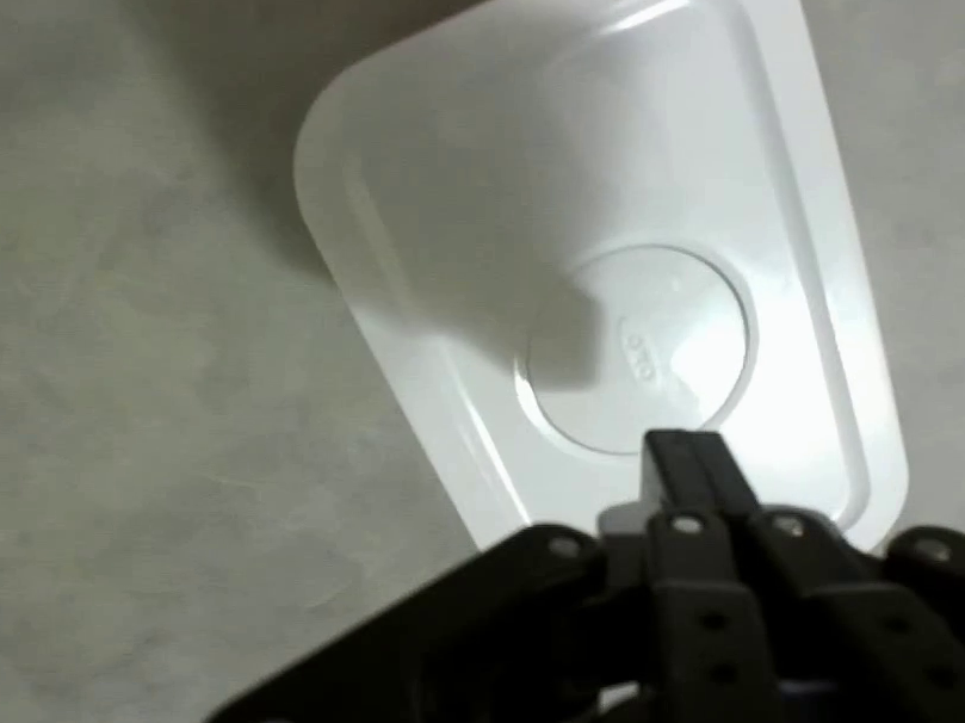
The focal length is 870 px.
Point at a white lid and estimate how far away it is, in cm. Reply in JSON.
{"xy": [606, 227], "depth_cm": 18.5}
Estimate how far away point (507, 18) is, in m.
0.164
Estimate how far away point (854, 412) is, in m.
0.208
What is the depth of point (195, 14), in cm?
30.4
